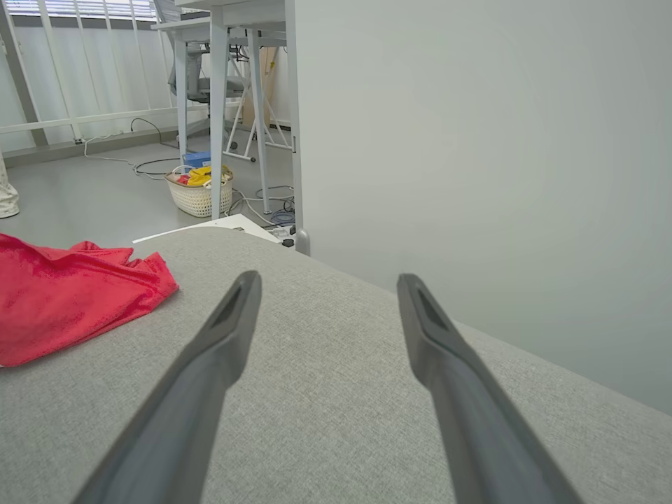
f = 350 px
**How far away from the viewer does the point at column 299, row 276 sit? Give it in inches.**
approx. 16.3in

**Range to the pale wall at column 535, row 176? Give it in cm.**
approx. 44.0cm

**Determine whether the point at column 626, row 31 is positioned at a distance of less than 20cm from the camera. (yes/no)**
no

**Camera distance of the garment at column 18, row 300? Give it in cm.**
approx. 27.4cm

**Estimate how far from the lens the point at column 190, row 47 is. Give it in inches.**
approx. 70.0in

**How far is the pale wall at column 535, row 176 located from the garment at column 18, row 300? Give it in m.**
approx. 0.566m

